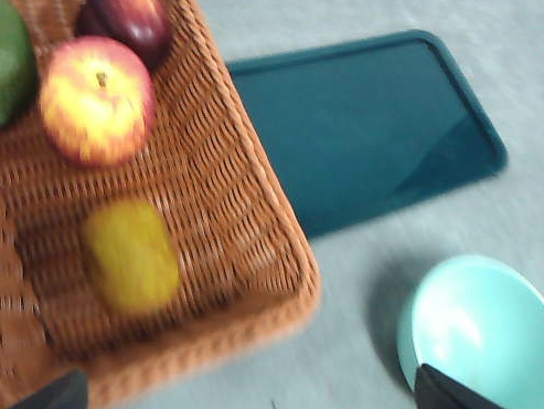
By how much should the gripper move forward to bring its tips level with the golden fruit at x=131, y=257, in m?
0.164
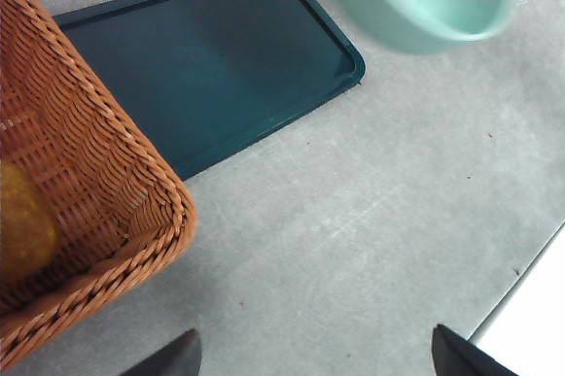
By how much should the gripper move forward to bring its tips level with the golden fruit at x=22, y=231, in m?
0.122
